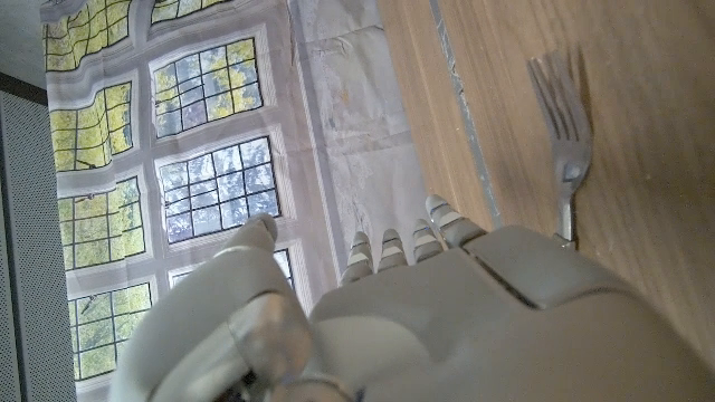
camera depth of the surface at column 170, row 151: 570mm.
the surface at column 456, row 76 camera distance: 248mm.
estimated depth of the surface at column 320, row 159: 523mm.
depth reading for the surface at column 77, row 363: 559mm.
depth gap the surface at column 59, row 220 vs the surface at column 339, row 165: 80mm.
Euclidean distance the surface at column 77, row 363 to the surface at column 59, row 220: 308mm.
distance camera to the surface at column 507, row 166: 196mm.
